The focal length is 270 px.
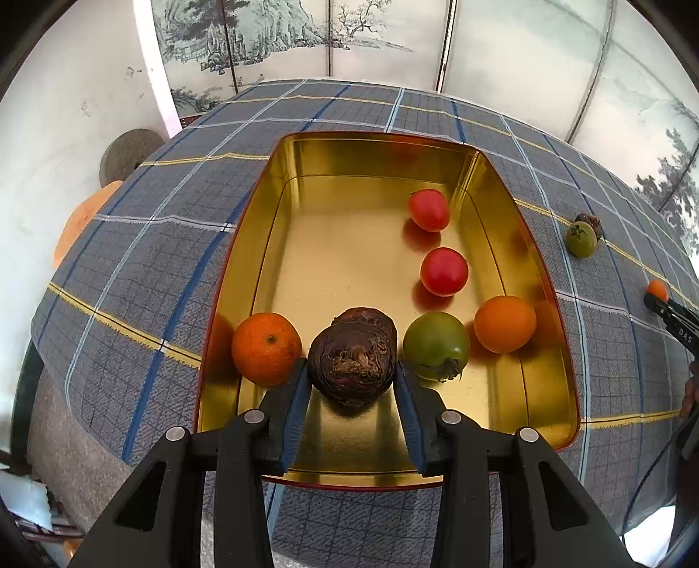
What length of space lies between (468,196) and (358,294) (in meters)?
0.149

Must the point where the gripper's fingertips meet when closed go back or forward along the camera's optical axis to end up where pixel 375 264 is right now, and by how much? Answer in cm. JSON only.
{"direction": "forward", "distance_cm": 5.5}

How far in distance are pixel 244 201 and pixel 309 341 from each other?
14.7cm

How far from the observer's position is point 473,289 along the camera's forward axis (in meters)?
0.178

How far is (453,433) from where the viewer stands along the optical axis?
67 mm

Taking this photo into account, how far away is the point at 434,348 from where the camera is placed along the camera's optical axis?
123 mm

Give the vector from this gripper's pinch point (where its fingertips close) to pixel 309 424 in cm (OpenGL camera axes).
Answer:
(-2.2, -3.5, -0.2)

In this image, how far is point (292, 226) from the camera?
0.202m

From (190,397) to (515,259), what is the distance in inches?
9.02

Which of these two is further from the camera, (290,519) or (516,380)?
(516,380)

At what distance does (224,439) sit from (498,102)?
99.7 centimetres

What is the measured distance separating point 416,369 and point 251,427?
3.42 inches

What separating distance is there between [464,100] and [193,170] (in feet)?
1.701

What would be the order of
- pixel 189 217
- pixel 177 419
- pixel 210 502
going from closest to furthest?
pixel 210 502, pixel 177 419, pixel 189 217

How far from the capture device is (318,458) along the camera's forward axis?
4.82 inches

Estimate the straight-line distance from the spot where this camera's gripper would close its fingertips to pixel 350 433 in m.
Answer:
0.039

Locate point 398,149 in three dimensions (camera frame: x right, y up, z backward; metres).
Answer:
(0.041, 0.127, -0.204)

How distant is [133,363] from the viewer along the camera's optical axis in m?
0.141

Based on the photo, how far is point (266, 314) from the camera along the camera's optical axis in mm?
134

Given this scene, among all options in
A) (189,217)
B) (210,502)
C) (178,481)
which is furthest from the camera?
(189,217)

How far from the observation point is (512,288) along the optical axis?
162mm

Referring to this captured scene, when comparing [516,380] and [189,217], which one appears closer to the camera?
[516,380]

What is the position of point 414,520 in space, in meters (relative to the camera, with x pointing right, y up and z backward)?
(0.034, -0.120, -0.104)

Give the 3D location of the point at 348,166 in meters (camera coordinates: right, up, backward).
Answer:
(-0.002, 0.117, -0.222)

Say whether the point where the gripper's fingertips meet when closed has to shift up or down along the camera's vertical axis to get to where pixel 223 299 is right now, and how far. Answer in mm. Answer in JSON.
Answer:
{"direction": "up", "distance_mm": 33}

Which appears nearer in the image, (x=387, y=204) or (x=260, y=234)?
(x=260, y=234)

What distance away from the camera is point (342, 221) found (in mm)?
205
